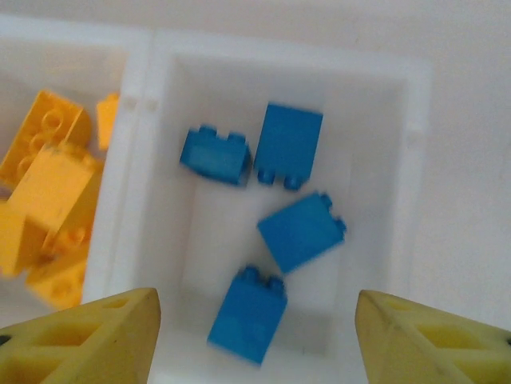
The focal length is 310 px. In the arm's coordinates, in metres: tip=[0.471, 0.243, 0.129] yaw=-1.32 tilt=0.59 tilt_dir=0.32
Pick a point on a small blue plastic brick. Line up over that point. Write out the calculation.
Small blue plastic brick: pixel (251, 312)
Going straight down, the gripper lands at: (265, 265)
Offset right in the picture ≈ -0.007 m
Offset up in the picture ≈ -0.021 m
Picture right, in the arm's axes = (cos(yaw), sin(yaw)) = (cos(-1.32), sin(-1.32)) = (0.248, -0.969)
Picture up, in the arm's axes = (-sin(yaw), cos(yaw)) = (0.969, 0.248)
Move = offset right × picture right + offset up × picture up = -0.007 × (0.248, -0.969) + (-0.021) × (0.969, 0.248) = (-0.022, 0.002) m
Goal = tip + move = (0.471, 0.243) + (-0.022, 0.002) = (0.449, 0.245) m
Length of the move = √((-0.022)² + 0.002²) = 0.022 m
Lined up before moving (within 0.02 m)? 0.022 ≥ 0.02, so no
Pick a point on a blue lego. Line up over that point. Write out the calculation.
Blue lego: pixel (290, 135)
Going straight down, the gripper lands at: (265, 265)
Offset right in the picture ≈ 0.014 m
Offset up in the picture ≈ 0.074 m
Picture right, in the arm's axes = (cos(yaw), sin(yaw)) = (cos(-1.32), sin(-1.32)) = (0.248, -0.969)
Picture up, in the arm's axes = (-sin(yaw), cos(yaw)) = (0.969, 0.248)
Move = offset right × picture right + offset up × picture up = 0.014 × (0.248, -0.969) + 0.074 × (0.969, 0.248) = (0.075, 0.005) m
Goal = tip + move = (0.471, 0.243) + (0.075, 0.005) = (0.546, 0.248) m
Length of the move = √(0.075² + 0.005²) = 0.075 m
Lined up before moving (within 0.02 m)? 0.075 ≥ 0.02, so no
